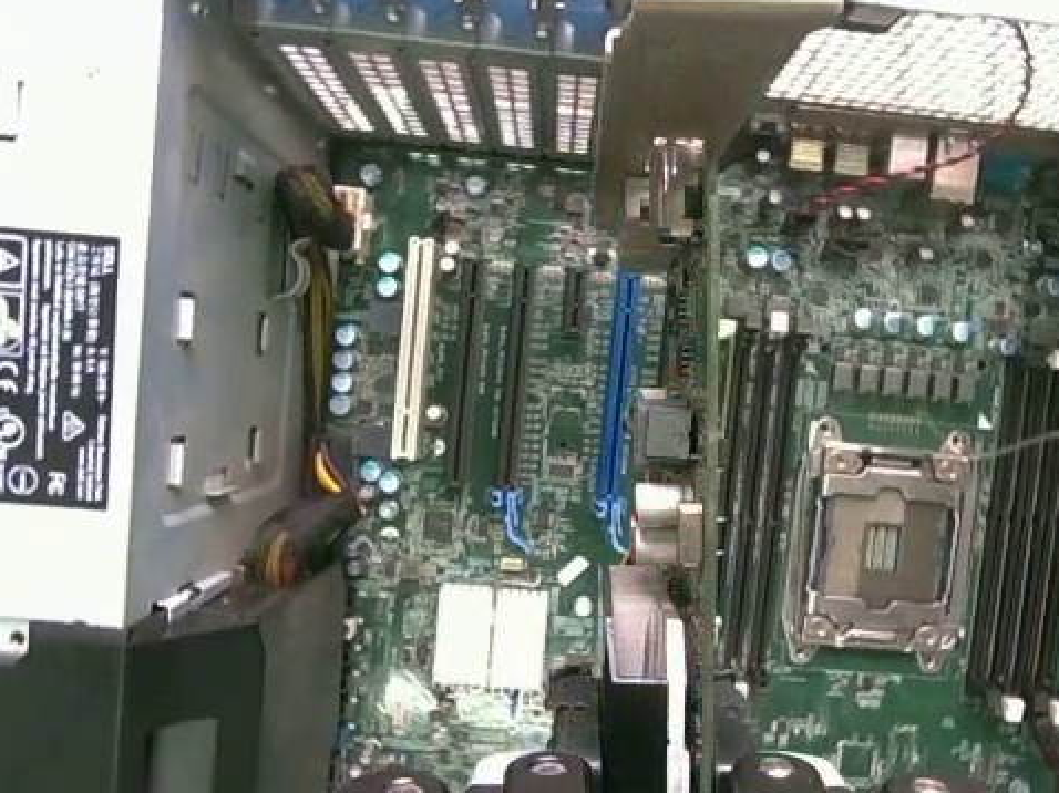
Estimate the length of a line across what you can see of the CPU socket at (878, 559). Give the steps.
Actual size ≈ 8.3 cm
Endpoints: (870, 648), (890, 448)
Size in pixels = √((890 − 870)² + (648 − 448)²) = 201 px
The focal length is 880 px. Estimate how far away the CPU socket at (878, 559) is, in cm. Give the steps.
Depth = focal length × actual size / size in pixels = 880 × 8.3 / 201 = 36.3 cm
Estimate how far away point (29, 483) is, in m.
0.204
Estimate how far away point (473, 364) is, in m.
0.343
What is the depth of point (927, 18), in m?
0.241
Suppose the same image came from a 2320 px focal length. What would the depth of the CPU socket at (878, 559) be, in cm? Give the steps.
Depth = focal length × actual size / size in pixels = 2320 × 8.3 / 201 = 95.8 cm
